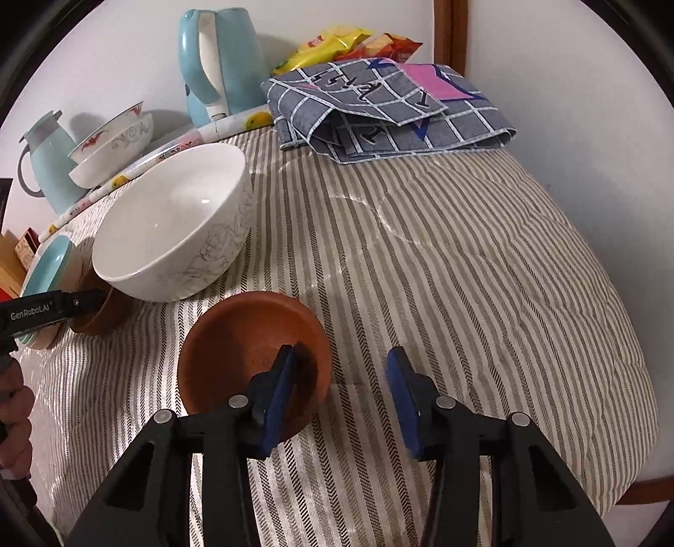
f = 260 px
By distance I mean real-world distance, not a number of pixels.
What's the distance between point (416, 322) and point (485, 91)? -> 49.8cm.
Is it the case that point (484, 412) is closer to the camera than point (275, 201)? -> Yes.
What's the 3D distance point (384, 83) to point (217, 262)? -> 28.3cm.
